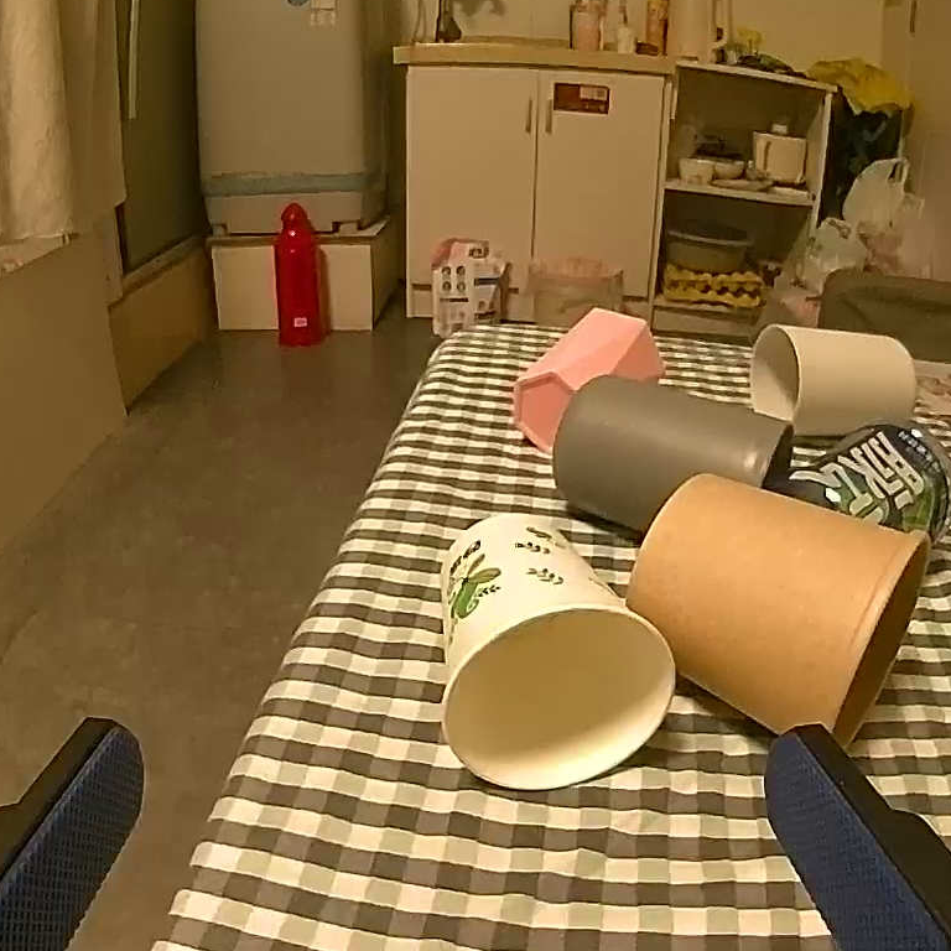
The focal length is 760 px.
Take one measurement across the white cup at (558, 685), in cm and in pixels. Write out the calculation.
True span ≈ 8.6 cm
Opposite edges: (556, 528), (560, 785)
Apparent span = sqrt((560 - 556)^2 + (785 - 528)^2) = 257 px
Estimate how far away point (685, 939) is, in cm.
18.1
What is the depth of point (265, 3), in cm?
157.6
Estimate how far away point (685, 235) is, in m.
1.998
